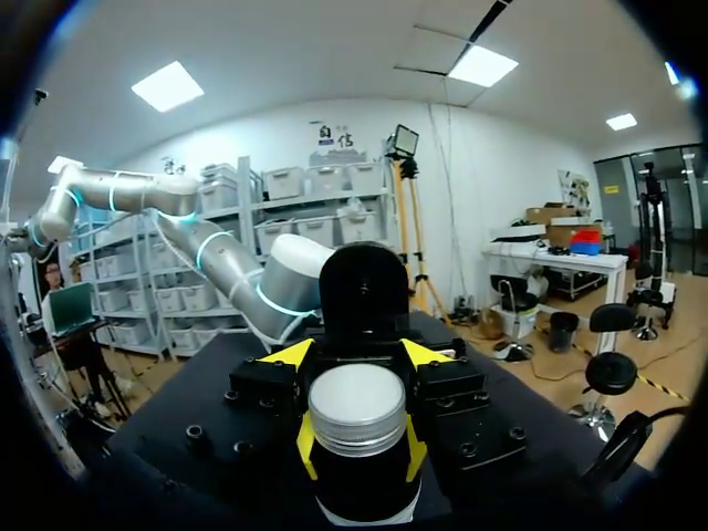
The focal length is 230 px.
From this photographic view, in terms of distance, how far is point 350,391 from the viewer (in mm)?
81

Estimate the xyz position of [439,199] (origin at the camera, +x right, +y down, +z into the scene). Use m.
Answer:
(0.826, -0.667, 2.255)

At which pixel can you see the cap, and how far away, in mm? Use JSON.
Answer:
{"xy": [356, 408], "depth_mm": 72}

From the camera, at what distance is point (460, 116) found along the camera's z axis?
2221 millimetres

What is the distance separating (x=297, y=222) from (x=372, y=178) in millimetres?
695

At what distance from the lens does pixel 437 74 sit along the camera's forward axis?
167.4cm

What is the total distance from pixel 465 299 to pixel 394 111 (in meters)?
2.229

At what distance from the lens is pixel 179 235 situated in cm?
36.6

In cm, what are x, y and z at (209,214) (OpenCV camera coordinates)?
(-119.8, -39.9, 155.3)

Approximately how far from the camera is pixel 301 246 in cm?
32.2

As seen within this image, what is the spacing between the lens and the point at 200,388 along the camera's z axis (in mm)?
319

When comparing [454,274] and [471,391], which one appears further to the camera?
[454,274]

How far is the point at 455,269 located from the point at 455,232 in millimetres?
387

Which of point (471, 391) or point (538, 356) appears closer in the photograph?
point (471, 391)

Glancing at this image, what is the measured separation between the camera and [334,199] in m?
1.928

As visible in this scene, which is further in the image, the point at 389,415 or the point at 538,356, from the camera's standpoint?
the point at 538,356

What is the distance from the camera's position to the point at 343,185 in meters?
1.832

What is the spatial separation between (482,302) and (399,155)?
6.160ft
